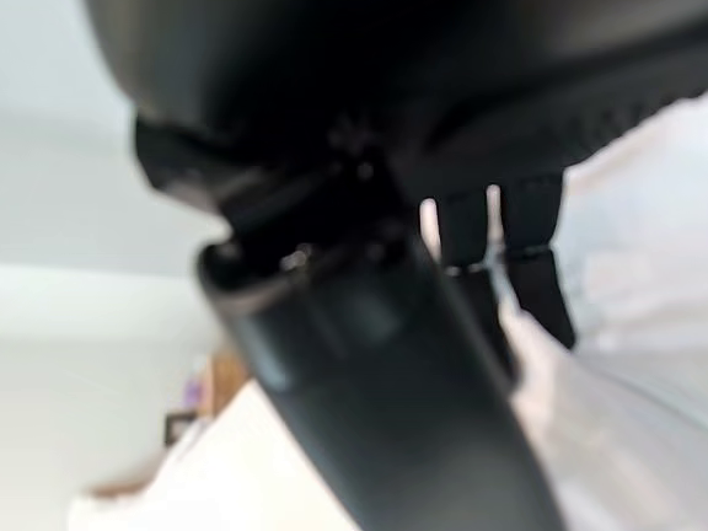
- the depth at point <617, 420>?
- Estimated at 12.5 cm.
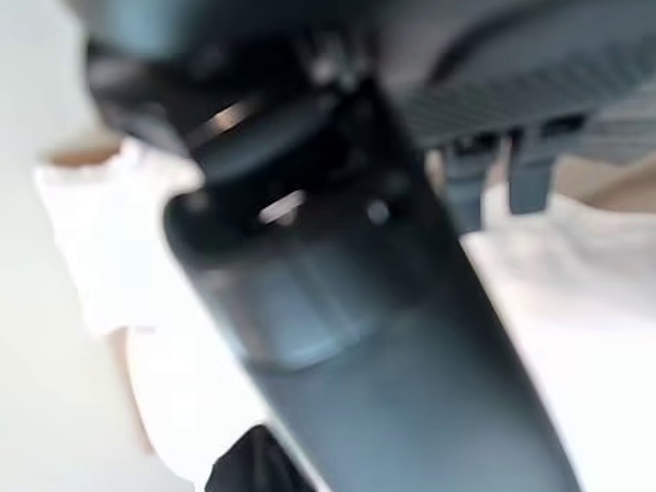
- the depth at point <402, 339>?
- Estimated at 6.8 cm.
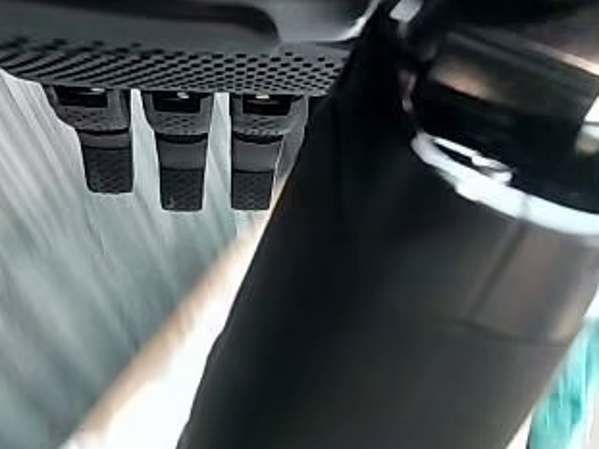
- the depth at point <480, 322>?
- Estimated at 6.3 cm.
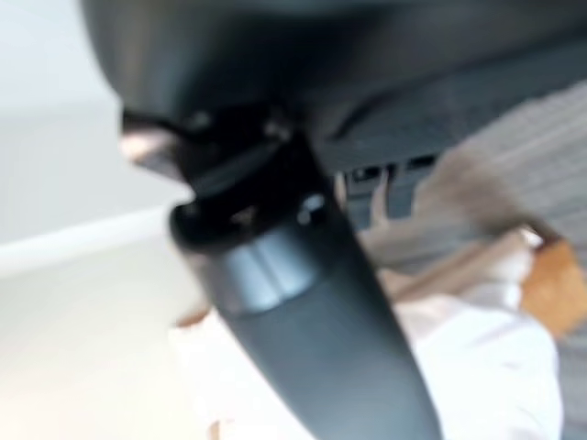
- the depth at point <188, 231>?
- Estimated at 6.8 cm.
